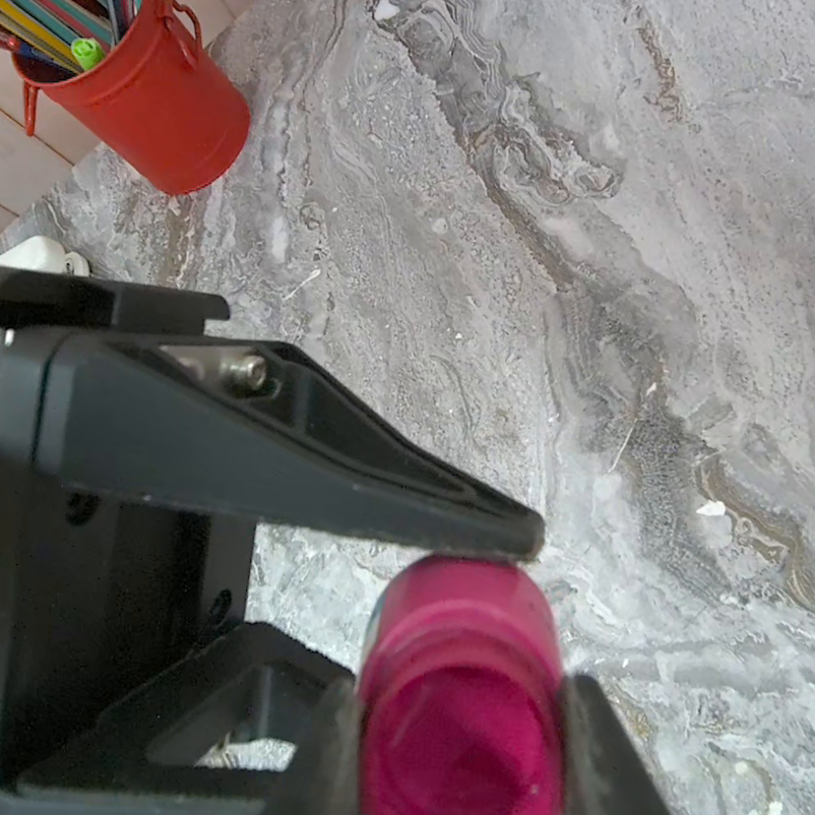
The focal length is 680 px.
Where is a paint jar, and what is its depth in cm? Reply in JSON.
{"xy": [458, 743], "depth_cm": 8.5}
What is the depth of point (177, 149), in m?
0.460
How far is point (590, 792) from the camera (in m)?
0.072
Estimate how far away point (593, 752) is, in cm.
7.7
